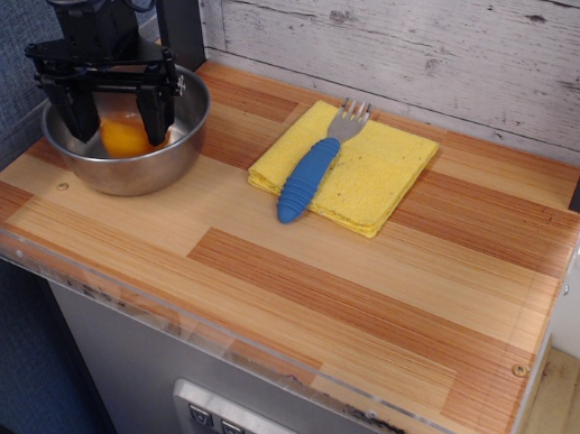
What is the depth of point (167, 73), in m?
0.429
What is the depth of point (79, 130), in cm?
46.5
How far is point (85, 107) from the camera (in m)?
0.469
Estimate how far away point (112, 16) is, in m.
0.415
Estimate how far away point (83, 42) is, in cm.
41.3
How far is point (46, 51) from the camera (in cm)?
43.6
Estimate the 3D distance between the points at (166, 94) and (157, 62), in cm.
2.6
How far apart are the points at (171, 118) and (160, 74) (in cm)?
4.5
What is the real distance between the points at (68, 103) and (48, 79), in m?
0.020
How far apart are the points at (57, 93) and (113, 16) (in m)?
0.067
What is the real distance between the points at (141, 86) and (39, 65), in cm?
7.5
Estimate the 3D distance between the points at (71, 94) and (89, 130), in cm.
3.4
